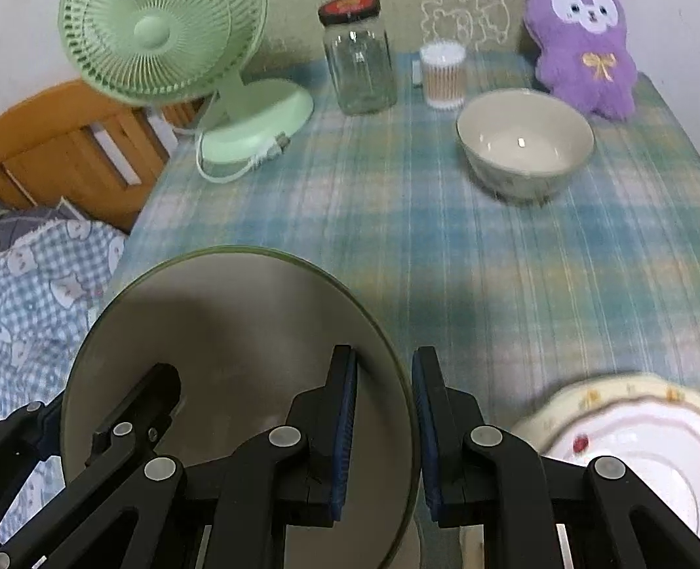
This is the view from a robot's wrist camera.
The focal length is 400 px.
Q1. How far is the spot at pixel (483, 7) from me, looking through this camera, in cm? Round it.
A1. 43 centimeters

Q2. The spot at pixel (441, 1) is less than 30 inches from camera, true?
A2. yes

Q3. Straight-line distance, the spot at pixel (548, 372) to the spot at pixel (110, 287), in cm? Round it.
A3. 45 centimeters

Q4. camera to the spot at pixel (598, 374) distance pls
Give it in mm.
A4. 259 millimeters

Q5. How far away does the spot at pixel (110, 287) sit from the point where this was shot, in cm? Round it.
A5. 41 centimeters

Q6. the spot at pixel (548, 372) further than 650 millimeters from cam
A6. no

